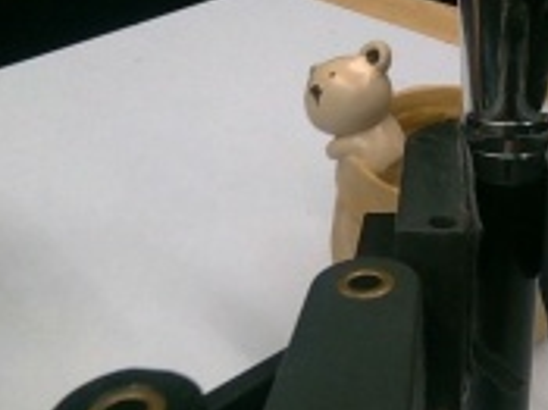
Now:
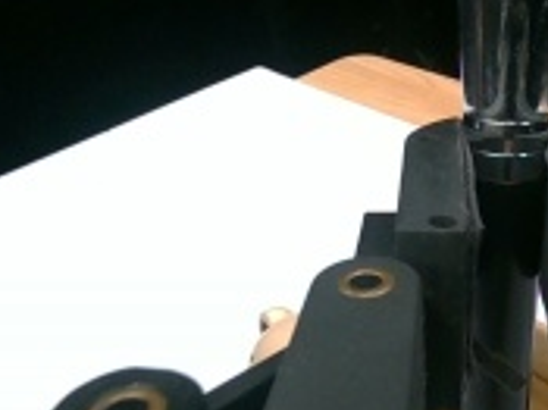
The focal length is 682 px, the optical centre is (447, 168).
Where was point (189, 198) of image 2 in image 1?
[212, 75]
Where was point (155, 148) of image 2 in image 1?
[178, 39]
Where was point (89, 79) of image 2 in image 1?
[89, 12]
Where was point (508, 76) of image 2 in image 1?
moved
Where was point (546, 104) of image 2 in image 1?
on the gripper
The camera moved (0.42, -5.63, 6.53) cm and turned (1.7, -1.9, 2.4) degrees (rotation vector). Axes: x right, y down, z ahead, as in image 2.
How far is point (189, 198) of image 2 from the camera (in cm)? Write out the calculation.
In image 1: (212, 75)
Lens distortion: small
With the camera's turn undone = (212, 75) rotated by (-1.7, 1.9, -2.4) degrees = (235, 106)
Shift in y = 106 − 198 = -92 px
Pixels from centre = 106 − 168 = -62 px
Depth = (focal length × move down − pixels from centre × move ahead) / shift = (682 × (-5.63) − (-62) × 6.53) / (-92) = (-3839.66 − (-404.86)) / (-92) = -3434.8 / (-92) = 37.3 cm
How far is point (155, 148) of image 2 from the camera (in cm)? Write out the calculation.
In image 1: (178, 39)
Lens distortion: small
With the camera's turn undone = (178, 39) rotated by (-1.7, 1.9, -2.4) degrees = (200, 72)
Shift in y = 72 − 148 = -76 px
Pixels from centre = 72 − 168 = -96 px
Depth = (focal length × move down − pixels from centre × move ahead) / shift = (682 × (-5.63) − (-96) × 6.53) / (-76) = (-3839.66 − (-626.88)) / (-76) = -3212.78 / (-76) = 42.3 cm
